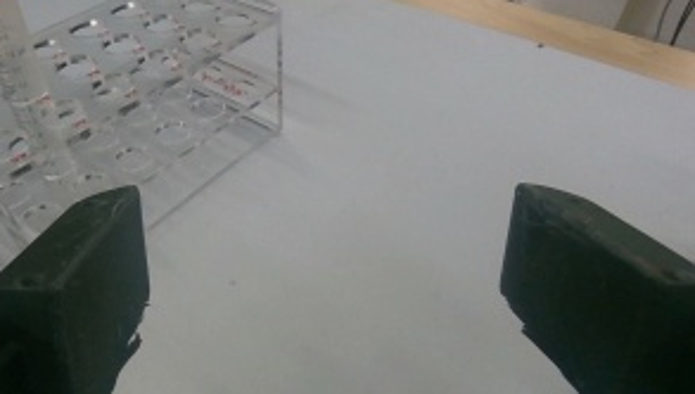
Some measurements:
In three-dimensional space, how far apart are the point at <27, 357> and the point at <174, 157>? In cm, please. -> 18 centimetres or so.
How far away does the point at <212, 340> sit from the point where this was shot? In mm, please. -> 197 millimetres.
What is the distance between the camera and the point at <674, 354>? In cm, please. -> Looks like 8 centimetres.
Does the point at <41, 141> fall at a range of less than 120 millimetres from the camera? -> No
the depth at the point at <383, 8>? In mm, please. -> 416 millimetres, roughly.
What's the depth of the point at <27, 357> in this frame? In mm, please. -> 64 millimetres or so.
